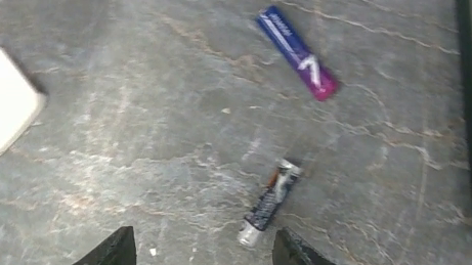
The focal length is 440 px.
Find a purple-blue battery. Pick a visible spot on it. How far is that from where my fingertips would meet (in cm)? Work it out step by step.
Where the fingertips would meet: pixel (203, 235), depth ≈ 15.0 cm
Purple-blue battery: pixel (317, 79), depth ≈ 17.8 cm
Ahead = object depth − fingertip depth = 17.8 − 15.0 = 2.8 cm
Right of the fingertips ≈ 4.6 cm
Down from the fingertips ≈ -6.0 cm
Total distance = √(ahead² + right² + down²) = √(2.8² + 4.6² + (-6.0)²) = 8.1 cm
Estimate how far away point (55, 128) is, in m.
0.211
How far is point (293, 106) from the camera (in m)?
0.191
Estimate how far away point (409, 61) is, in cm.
18.0
